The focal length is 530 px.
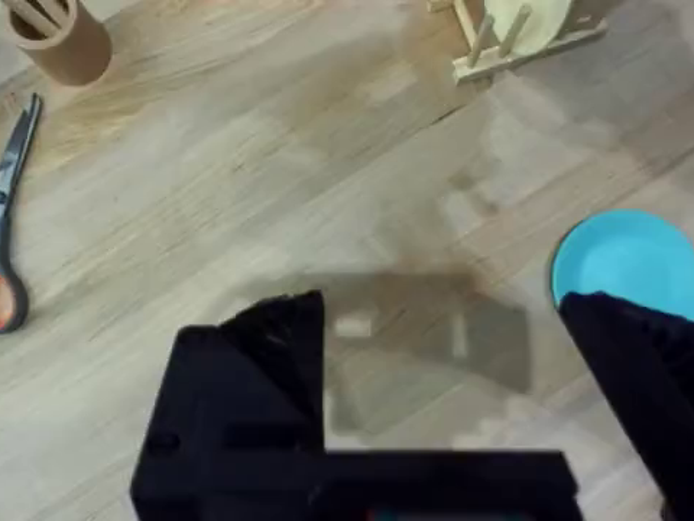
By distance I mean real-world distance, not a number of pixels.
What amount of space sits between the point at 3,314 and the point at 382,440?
0.31 m

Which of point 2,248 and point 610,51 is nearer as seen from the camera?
point 2,248

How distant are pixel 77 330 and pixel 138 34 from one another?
0.25 m

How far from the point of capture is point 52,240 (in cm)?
41.6

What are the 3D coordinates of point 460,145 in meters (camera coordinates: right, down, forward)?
(0.091, -0.093, 0.431)

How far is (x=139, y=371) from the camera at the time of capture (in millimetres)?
402

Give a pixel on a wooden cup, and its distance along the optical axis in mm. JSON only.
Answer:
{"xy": [61, 36], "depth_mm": 381}

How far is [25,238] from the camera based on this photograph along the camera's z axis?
0.42 metres

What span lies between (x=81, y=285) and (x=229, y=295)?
4.68 inches

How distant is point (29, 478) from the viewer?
390 millimetres

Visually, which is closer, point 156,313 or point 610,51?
point 156,313

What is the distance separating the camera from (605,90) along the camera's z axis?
43.9 cm

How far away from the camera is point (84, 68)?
41.9 cm

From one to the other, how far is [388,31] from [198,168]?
19.5 cm

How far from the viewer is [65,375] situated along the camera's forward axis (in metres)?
0.40

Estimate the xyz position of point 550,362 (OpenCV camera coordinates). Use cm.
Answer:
(15.5, 7.8, 40.9)

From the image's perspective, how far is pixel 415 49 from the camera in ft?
1.45
